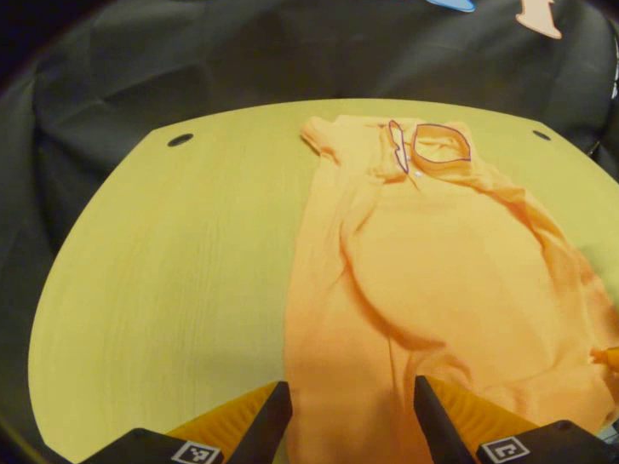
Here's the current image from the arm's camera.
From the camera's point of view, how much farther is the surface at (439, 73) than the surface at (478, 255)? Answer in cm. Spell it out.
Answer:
Thirty-one centimetres.
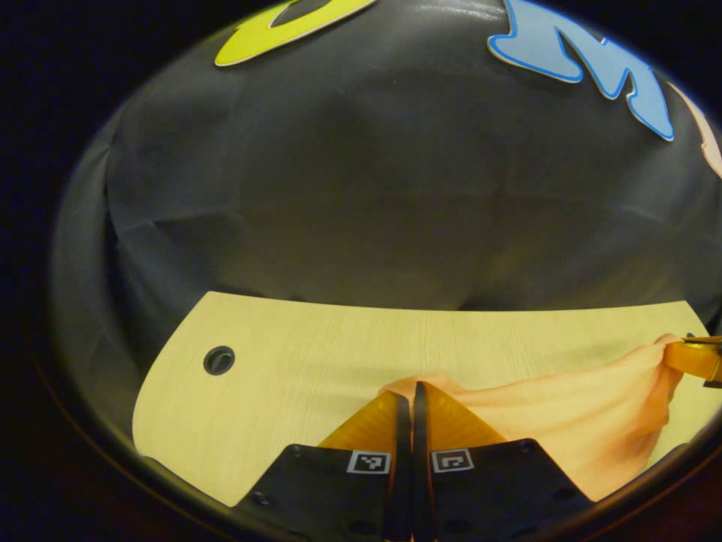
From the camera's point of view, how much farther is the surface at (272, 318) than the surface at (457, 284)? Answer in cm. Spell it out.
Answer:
Five centimetres.
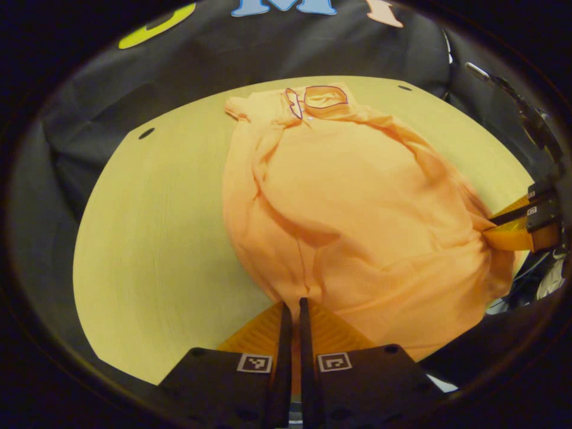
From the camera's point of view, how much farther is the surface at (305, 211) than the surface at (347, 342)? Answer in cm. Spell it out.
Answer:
Ten centimetres.
